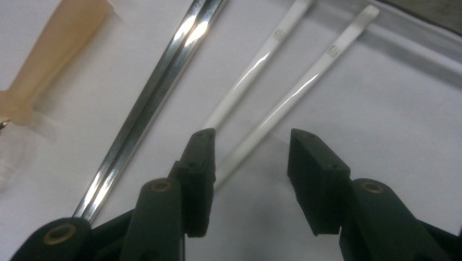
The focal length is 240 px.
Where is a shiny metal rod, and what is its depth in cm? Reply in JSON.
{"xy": [167, 78], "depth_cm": 12.8}
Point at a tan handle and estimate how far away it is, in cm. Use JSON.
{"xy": [77, 17], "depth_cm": 11.8}
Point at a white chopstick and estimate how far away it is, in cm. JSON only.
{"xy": [366, 16], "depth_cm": 12.1}
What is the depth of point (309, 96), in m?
0.121
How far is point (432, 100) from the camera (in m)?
0.116
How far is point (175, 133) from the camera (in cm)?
12.6
